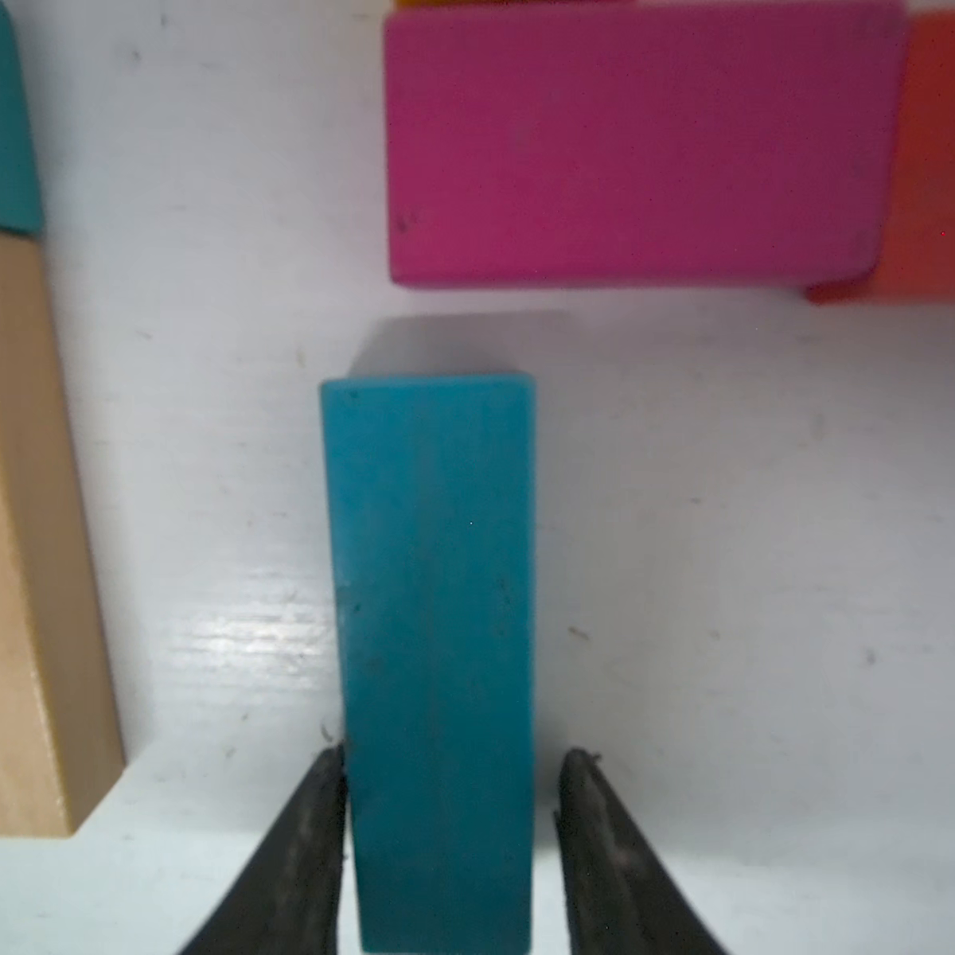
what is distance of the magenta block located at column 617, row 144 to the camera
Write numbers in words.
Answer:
Seven centimetres
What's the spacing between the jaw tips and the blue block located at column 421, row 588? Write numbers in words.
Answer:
Four centimetres
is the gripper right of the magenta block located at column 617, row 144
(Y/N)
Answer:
N
